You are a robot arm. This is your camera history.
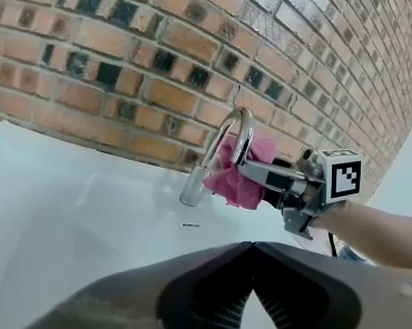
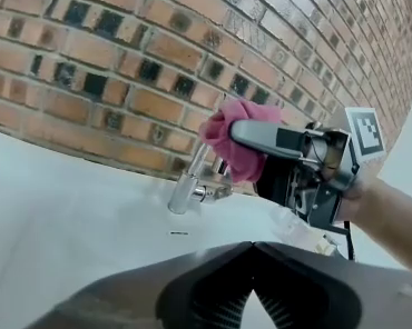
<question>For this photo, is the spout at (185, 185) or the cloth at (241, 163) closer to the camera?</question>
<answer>the cloth</answer>
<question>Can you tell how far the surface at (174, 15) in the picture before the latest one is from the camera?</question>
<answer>~272 millimeters</answer>
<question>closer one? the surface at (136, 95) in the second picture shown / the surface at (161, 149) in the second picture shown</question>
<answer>the surface at (136, 95) in the second picture shown</answer>
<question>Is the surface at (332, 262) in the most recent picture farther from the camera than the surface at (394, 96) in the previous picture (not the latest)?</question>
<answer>no</answer>
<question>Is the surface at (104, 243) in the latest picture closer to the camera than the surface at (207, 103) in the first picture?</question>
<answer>yes</answer>
